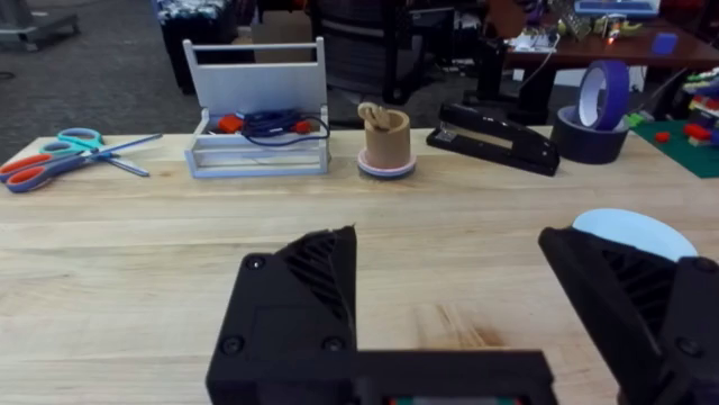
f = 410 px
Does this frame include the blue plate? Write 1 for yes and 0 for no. 1
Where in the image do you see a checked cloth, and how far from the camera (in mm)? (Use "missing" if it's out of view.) missing
